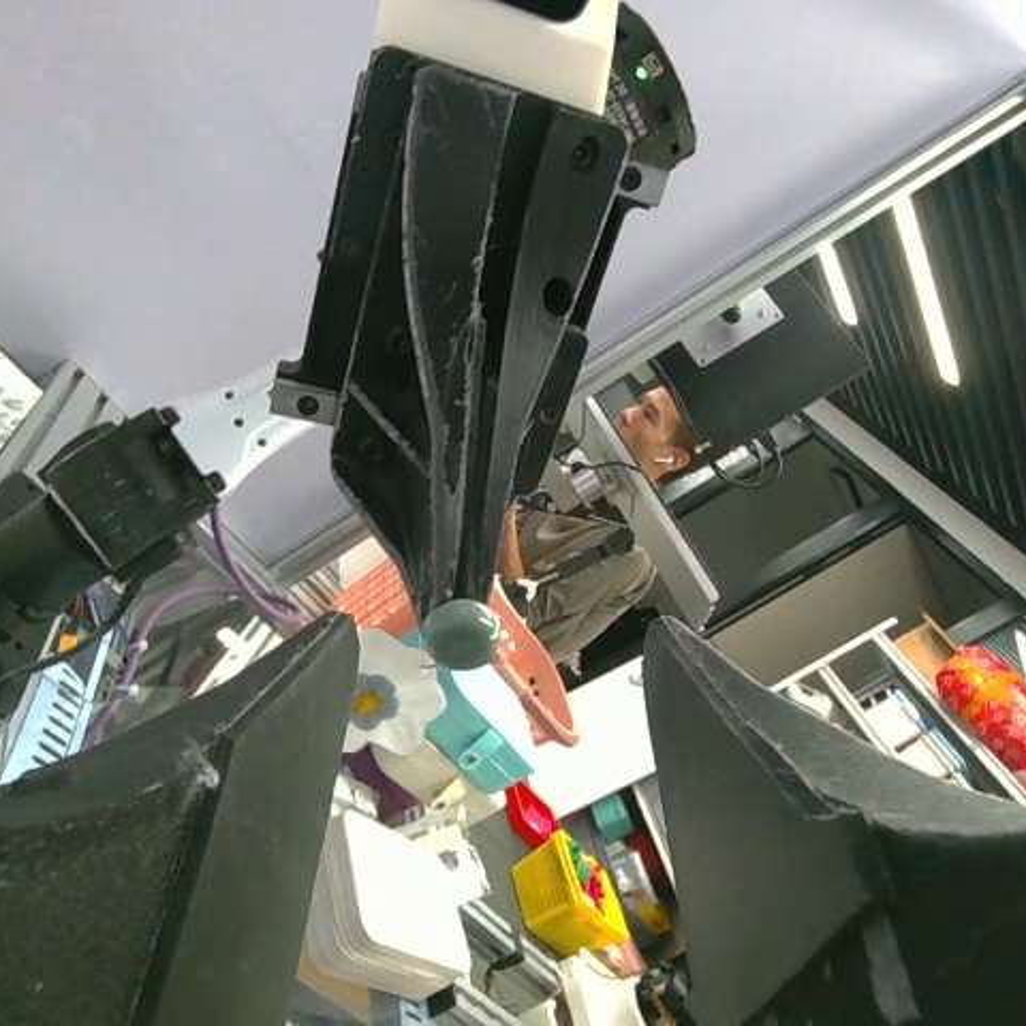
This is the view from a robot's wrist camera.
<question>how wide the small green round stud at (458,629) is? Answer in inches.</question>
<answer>I'd say 0.6 inches.</answer>
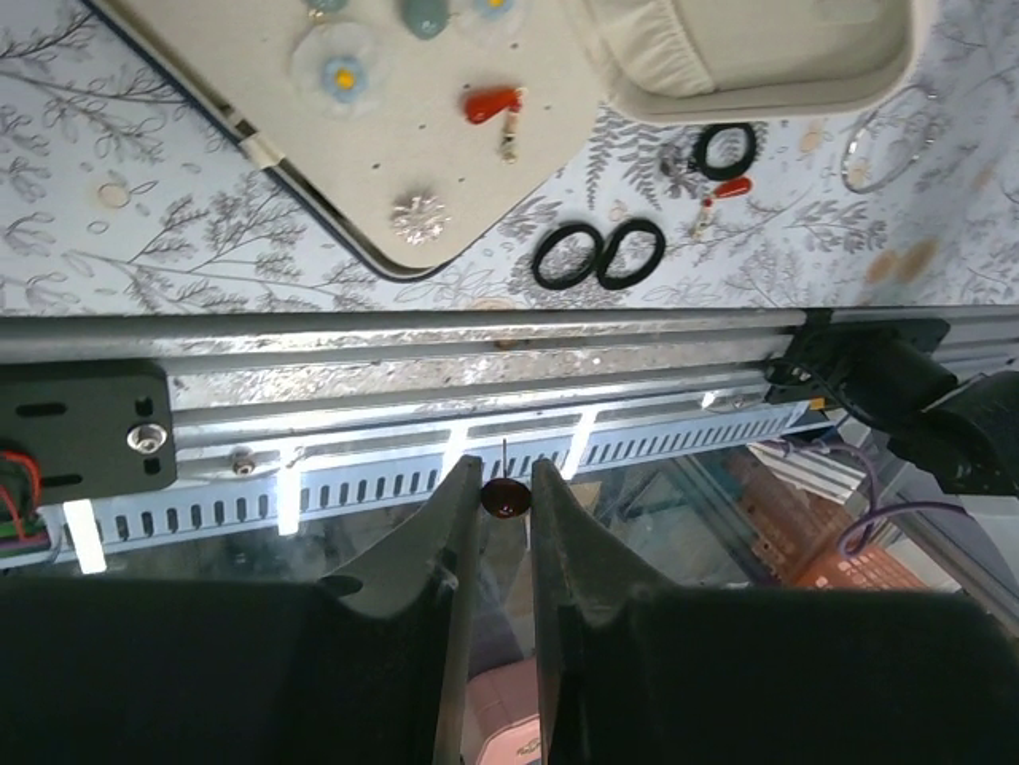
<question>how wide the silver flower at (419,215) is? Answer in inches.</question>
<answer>I'd say 0.8 inches.</answer>
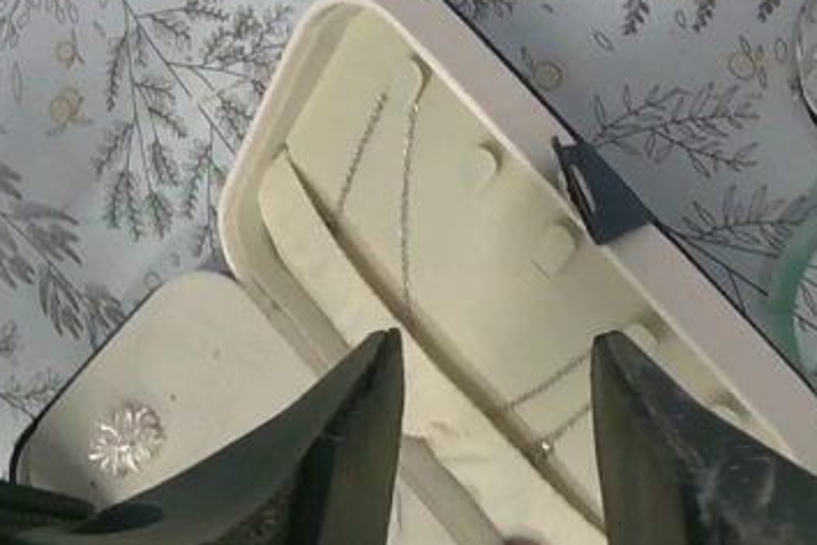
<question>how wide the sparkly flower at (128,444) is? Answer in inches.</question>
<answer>I'd say 0.9 inches.</answer>
